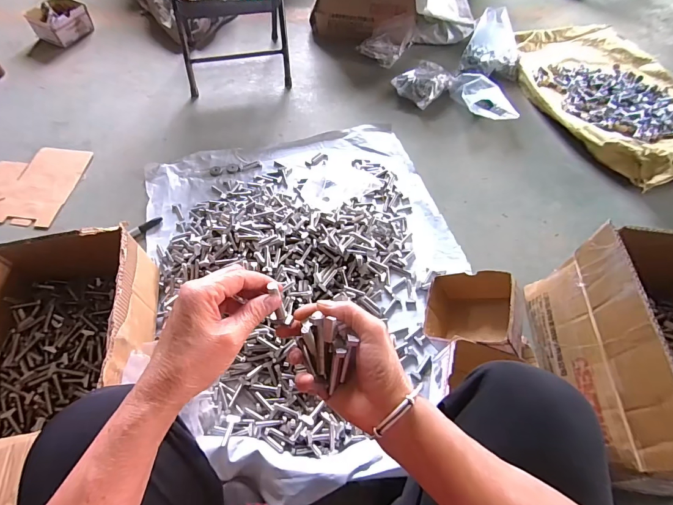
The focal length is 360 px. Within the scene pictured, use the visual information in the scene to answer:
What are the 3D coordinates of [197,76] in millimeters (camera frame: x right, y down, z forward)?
(-467, -590, 1141)

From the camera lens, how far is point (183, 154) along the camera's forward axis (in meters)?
0.949

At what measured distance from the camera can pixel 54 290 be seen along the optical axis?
26.34 inches

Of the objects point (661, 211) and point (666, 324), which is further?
point (661, 211)

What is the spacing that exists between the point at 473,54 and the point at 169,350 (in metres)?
1.259

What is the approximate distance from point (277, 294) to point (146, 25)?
155.3cm

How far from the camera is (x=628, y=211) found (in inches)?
36.20

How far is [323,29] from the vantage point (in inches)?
50.64

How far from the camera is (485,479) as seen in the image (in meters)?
0.270

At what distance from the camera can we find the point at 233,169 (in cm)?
94.3

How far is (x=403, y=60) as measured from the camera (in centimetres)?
125.3

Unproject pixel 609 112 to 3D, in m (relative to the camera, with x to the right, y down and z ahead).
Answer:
(0.822, -0.426, 1.136)

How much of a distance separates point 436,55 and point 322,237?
0.976 metres

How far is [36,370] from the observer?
56.9 centimetres

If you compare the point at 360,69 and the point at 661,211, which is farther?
the point at 360,69

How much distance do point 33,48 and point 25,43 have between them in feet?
0.274

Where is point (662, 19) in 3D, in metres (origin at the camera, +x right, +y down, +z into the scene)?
(1.281, -0.924, 1.490)

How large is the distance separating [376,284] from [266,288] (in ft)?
1.643

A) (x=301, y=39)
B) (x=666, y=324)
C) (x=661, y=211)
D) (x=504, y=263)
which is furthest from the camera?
(x=301, y=39)

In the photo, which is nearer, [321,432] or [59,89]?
[321,432]

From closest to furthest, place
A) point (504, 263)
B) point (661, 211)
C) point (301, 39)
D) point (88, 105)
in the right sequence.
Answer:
point (504, 263)
point (661, 211)
point (88, 105)
point (301, 39)

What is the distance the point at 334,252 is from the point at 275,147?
417mm

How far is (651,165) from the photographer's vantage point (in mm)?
935
